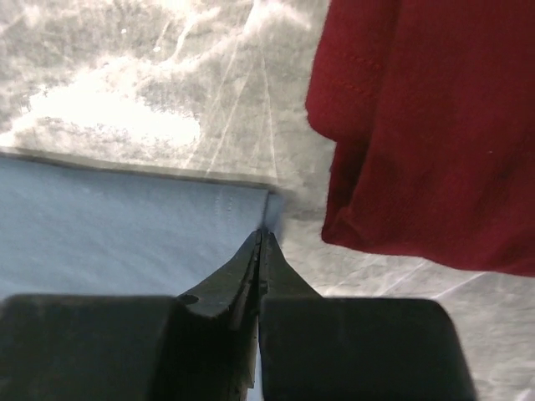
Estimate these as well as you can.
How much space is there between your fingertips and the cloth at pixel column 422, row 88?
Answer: 3.7 inches.
